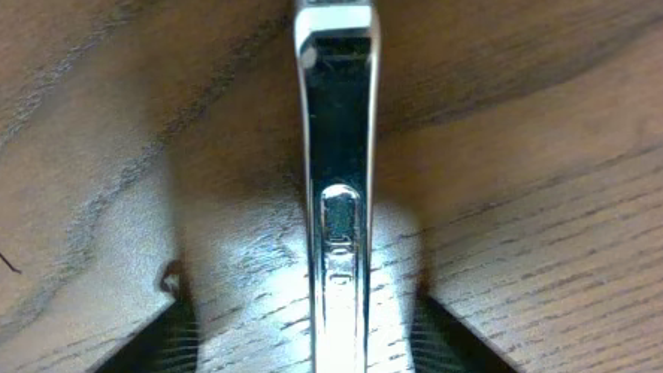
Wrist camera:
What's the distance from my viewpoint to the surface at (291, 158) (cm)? roughly 8.2 cm
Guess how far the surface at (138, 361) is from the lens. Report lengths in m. roughly 0.069 m
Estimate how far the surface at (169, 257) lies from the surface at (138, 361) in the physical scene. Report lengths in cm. roughly 2.4 cm
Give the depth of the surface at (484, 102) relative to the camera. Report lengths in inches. roughly 3.1 in
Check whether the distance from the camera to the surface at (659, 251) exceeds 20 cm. no
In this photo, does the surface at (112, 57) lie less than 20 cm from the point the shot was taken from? yes
